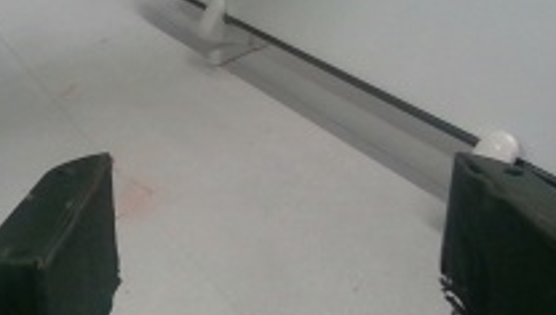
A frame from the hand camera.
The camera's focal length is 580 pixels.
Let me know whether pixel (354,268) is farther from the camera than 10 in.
no
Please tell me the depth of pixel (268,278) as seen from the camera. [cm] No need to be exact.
20
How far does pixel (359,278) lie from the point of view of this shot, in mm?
196
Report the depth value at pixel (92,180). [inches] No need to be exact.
3
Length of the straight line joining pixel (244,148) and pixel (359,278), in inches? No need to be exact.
3
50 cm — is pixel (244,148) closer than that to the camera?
yes
